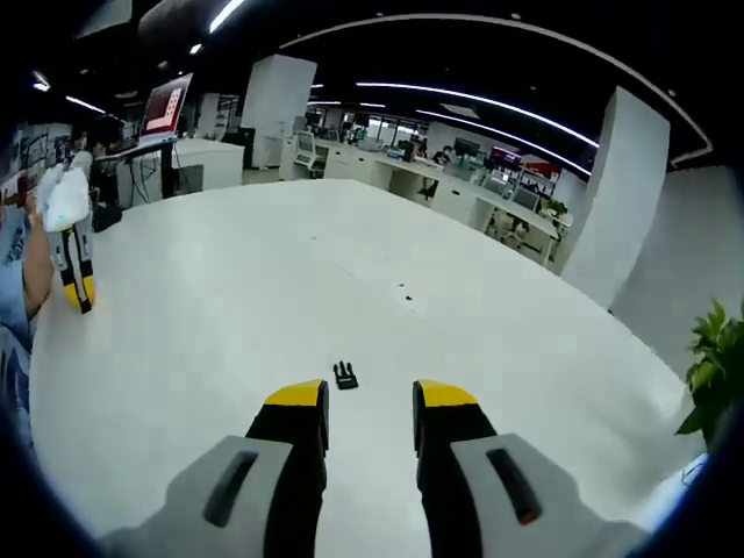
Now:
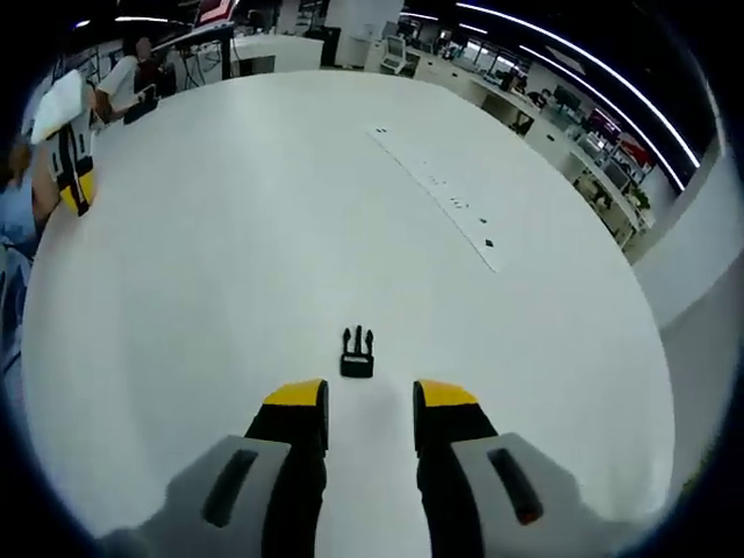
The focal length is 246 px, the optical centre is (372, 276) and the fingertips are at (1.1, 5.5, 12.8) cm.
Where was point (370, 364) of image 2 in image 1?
[354, 382]
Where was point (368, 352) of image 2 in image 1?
[351, 375]
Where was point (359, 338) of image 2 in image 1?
[343, 368]
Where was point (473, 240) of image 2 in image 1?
[399, 300]
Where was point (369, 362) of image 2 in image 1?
[353, 380]
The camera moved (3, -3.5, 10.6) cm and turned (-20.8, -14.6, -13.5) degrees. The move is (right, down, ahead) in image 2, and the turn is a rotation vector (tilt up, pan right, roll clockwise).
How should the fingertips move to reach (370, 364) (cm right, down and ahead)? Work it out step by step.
Match in image 1: (354, 382)
Lens distortion: too large to triangulate
Estimated depth ≈ 13.7 cm
Right of the camera ≈ -0.1 cm
Down from the camera ≈ 5.2 cm
From the fingertips = (right, down, depth) - fingertips = (-0.1, 5.2, 13.7) - (1.1, 5.5, 12.8) = (-1.2, -0.3, 0.9) cm
Between the fingers? maybe
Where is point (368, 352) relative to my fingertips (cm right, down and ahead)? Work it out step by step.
Match in image 1: (351, 375)
Lens distortion: too large to triangulate
Estimated depth ≈ 14.4 cm
Right of the camera ≈ -0.2 cm
Down from the camera ≈ 4.7 cm
From the fingertips = (right, down, depth) - fingertips = (-0.2, 4.7, 14.4) - (1.1, 5.5, 12.8) = (-1.3, -0.8, 1.6) cm
Between the fingers? no
